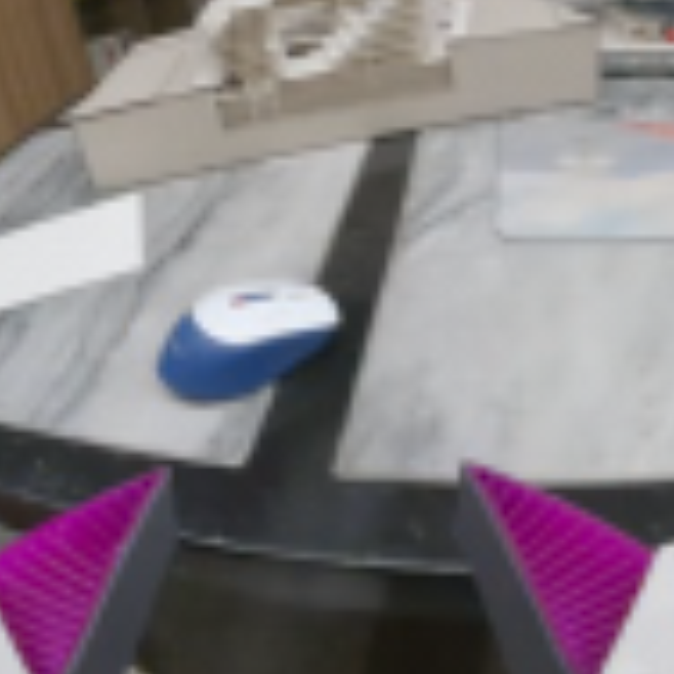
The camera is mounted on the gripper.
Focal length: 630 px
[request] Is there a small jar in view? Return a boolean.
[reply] False
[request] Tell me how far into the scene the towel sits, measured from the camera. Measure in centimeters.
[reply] I can't spot any towel.
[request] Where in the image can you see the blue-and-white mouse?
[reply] (254, 326)
